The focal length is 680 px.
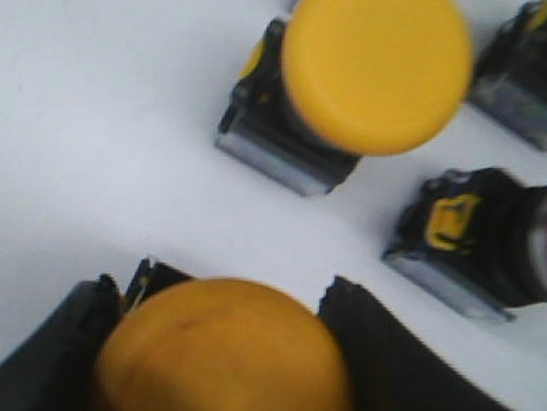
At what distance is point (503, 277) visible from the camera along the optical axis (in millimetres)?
173

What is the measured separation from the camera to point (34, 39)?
19.1 cm

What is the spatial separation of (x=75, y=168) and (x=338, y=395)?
0.382 feet

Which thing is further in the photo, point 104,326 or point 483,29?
point 483,29

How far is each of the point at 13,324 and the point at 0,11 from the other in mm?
89

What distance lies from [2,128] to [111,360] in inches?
4.36

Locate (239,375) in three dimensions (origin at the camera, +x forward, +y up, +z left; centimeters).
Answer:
(9.8, -2.4, 0.5)

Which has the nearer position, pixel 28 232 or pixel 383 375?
pixel 383 375

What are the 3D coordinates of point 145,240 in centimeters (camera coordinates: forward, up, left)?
(19.5, -1.0, 3.7)

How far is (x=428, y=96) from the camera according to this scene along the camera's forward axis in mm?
136

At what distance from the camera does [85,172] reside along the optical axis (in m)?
0.19

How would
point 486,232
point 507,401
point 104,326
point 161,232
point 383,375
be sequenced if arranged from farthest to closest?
point 507,401 > point 161,232 > point 486,232 > point 104,326 > point 383,375

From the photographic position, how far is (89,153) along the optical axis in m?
0.19

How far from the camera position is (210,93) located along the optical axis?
20.3cm

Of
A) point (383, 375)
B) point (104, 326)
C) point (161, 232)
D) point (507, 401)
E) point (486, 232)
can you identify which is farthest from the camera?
point (507, 401)

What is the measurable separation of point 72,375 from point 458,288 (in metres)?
0.13

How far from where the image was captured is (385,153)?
13.7 centimetres

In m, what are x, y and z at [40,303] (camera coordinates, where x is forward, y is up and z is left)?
(0.186, -0.027, 0.065)

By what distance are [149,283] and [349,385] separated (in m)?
0.09

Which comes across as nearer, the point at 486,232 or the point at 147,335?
the point at 147,335

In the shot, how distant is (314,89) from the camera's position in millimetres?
131

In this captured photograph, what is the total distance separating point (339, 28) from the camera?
0.13 meters

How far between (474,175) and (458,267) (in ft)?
0.09
